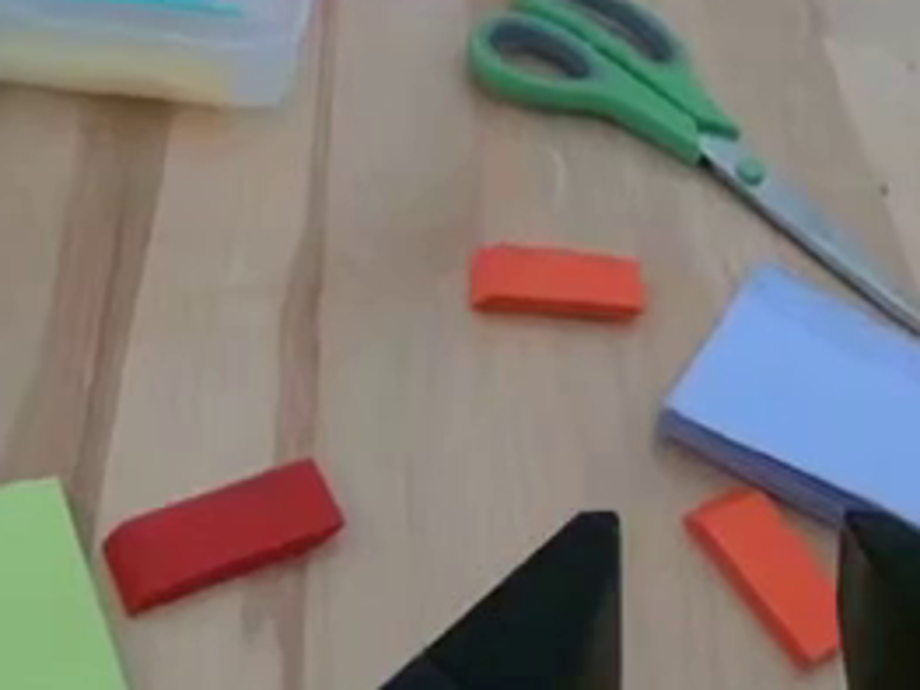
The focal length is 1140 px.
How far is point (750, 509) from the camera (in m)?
0.290
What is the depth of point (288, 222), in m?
0.326
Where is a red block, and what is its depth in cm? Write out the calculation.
Location: (218, 534)
Edges: (114, 573), (331, 494)
Span in the image = √((331 - 114)² + (573 - 494)²) = 231 px
Physical span ≈ 4.9 cm
Distance = focal length · physical span / span in the image = 1140 · 4.9 / 231 = 24.2 cm
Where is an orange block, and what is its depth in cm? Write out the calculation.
Location: (529, 281)
Edges: (472, 275), (643, 289)
Span in the image = √((643 - 472)² + (289 - 275)²) = 172 px
Physical span ≈ 4.9 cm
Distance = focal length · physical span / span in the image = 1140 · 4.9 / 172 = 32.5 cm
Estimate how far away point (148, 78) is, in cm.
34.0
